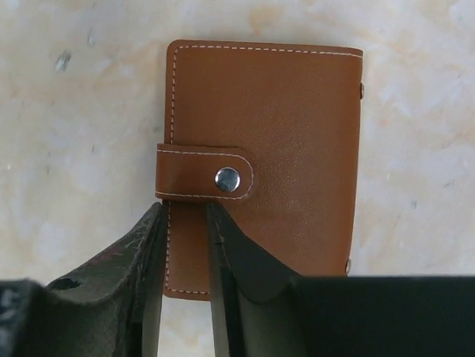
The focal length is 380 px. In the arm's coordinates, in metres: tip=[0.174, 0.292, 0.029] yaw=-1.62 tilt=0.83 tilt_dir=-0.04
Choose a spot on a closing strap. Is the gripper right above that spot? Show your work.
Closing strap: at (188, 164)
Where the gripper would land: (188, 209)
Gap right in the image ≈ -0.001 m
Gap up in the image ≈ 0.018 m
Image right, in the arm's axes = (cos(yaw), sin(yaw)) = (cos(-1.62), sin(-1.62)) = (-0.049, -0.999)
Image up, in the arm's axes = (-sin(yaw), cos(yaw)) = (0.999, -0.049)
Move = gap right × image right + gap up × image up = -0.001 × (-0.049, -0.999) + 0.018 × (0.999, -0.049) = (0.018, 0.000) m
Target = tip + move = (0.174, 0.292) + (0.018, 0.000) = (0.192, 0.292) m
Length of the move = √(0.018² + 0.000²) = 0.018 m
Lined up (within 0.02 m)? 0.018 < 0.02, so yes
